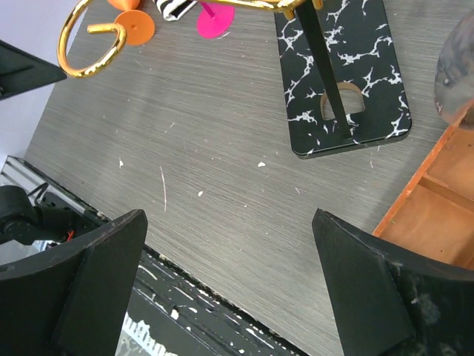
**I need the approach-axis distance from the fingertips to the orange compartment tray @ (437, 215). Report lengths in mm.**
approximately 88 millimetres

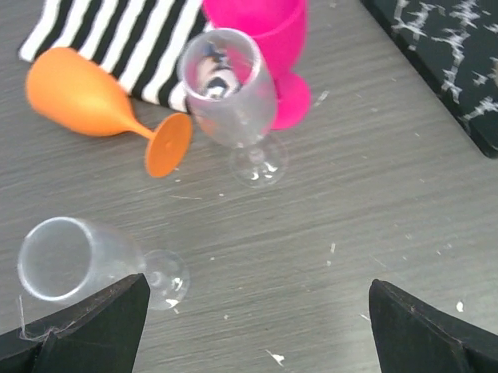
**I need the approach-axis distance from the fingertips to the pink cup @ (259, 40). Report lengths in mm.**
approximately 219 millimetres

